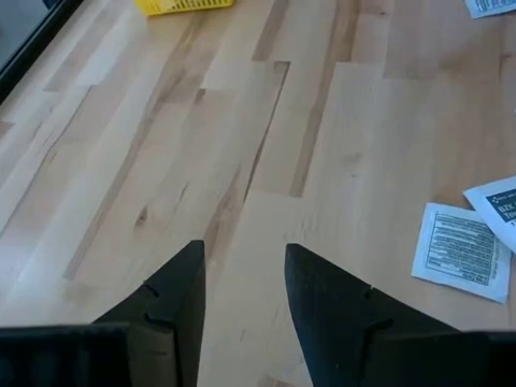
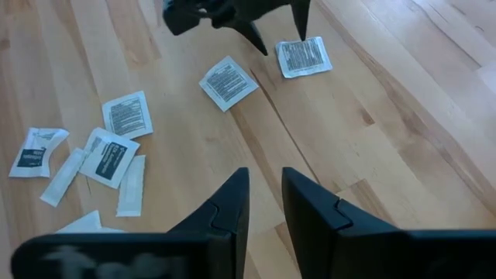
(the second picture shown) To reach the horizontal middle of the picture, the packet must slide right.
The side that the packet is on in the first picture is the right.
